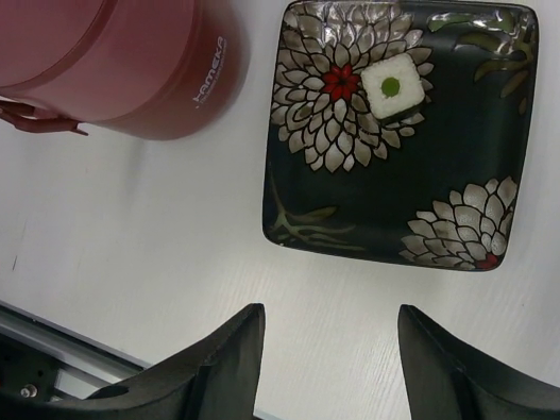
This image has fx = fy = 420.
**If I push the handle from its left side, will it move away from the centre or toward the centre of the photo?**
toward the centre

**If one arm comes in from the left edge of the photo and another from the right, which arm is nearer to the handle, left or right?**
left

